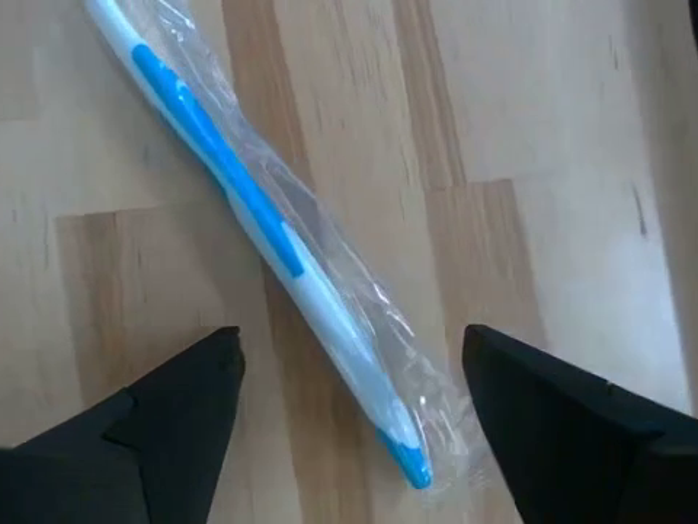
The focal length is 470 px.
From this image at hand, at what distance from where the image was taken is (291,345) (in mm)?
97

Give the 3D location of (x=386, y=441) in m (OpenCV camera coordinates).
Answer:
(0.008, 0.038, 0.100)

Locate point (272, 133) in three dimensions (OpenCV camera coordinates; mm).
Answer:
(-16, -26, 95)

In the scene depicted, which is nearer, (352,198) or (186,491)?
(186,491)

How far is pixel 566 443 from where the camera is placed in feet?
0.240

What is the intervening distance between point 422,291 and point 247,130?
5.0 cm

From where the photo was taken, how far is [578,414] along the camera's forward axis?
2.79 inches

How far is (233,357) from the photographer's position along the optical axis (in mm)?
91

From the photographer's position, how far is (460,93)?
4.12 inches

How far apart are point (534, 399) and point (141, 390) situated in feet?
0.209

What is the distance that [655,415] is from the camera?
0.068 m

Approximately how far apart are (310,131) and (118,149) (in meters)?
0.038

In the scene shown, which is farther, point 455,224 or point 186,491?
point 455,224

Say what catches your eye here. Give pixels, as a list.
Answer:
- wrapped toothbrush (263, 235)

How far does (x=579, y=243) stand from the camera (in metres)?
0.114

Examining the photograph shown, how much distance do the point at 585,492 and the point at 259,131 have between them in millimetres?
83

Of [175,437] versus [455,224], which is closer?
[175,437]

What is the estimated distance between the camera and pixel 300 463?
97 millimetres
